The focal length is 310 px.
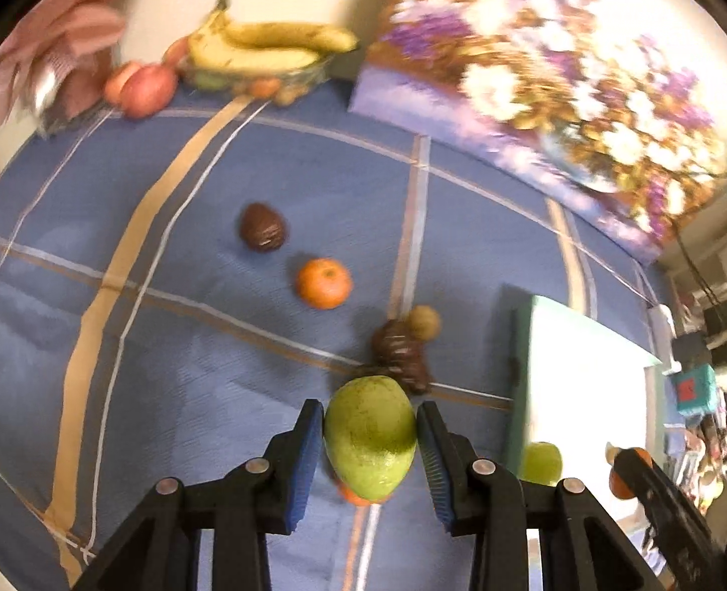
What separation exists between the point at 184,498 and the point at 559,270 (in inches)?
14.68

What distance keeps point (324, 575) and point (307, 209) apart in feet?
0.909

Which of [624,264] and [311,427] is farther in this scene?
[624,264]

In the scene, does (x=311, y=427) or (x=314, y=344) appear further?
(x=314, y=344)

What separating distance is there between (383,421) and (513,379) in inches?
6.93

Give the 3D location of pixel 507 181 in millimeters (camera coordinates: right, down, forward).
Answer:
(186, -153, 353)

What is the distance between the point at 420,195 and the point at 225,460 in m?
0.278

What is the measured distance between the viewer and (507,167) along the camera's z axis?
1.164 feet

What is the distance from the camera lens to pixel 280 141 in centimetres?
28.0

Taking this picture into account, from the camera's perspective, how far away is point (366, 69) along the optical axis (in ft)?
0.943

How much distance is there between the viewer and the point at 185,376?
0.173 metres

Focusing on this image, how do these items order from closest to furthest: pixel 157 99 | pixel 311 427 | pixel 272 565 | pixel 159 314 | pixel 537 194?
pixel 311 427, pixel 272 565, pixel 159 314, pixel 157 99, pixel 537 194

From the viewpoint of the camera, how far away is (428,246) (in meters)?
0.264

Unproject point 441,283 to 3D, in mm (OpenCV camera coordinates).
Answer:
(65, -10, 251)

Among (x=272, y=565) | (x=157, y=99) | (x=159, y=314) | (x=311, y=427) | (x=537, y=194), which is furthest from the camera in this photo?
(x=537, y=194)

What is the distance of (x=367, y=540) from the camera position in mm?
155

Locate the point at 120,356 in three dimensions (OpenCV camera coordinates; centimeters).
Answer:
(-17.2, 3.8, 16.4)

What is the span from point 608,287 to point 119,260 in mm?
550

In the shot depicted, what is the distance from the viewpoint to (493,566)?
37 mm

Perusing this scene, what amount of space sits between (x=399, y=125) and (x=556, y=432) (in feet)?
1.242

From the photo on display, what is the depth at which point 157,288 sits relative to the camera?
0.191 meters

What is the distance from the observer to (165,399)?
16.3 centimetres

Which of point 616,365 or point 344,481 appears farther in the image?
point 616,365
